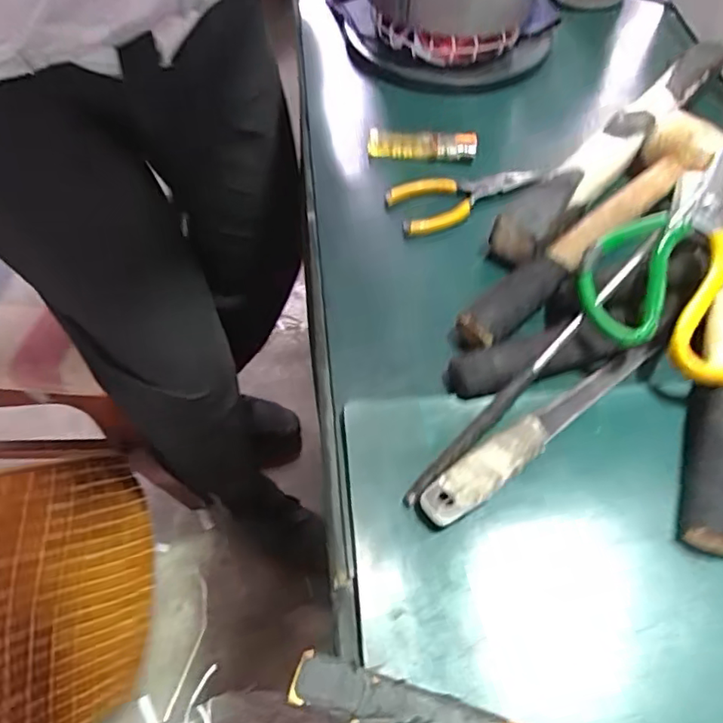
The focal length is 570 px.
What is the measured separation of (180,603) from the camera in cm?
96.2

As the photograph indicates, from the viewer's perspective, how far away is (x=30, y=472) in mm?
652

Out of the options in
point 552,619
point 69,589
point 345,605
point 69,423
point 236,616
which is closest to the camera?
point 345,605

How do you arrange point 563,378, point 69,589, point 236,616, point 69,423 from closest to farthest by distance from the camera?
1. point 563,378
2. point 69,589
3. point 236,616
4. point 69,423

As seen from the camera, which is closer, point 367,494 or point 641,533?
point 367,494

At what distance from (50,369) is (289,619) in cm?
58.3

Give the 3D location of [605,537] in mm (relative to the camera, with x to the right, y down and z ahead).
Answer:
(229, 165, 536)

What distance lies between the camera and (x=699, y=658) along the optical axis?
417mm

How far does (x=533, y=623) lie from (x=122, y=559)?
0.552 meters

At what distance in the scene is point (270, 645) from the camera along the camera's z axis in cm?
93.2

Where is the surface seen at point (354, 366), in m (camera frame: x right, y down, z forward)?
(-0.004, 0.003, 0.351)

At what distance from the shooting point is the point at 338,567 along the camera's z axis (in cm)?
28.5

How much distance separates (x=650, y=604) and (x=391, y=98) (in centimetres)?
49.4

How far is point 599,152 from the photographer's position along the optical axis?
418 mm

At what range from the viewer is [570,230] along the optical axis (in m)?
0.374

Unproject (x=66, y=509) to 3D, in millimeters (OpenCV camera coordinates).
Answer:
(-362, 182, 702)

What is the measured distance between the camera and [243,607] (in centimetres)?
96.8

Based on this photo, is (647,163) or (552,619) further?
(552,619)

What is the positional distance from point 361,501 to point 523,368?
116 millimetres

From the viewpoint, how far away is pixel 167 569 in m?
0.988

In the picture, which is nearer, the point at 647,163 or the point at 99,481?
the point at 647,163

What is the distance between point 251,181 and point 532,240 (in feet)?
1.191

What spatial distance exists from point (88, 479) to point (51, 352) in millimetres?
205
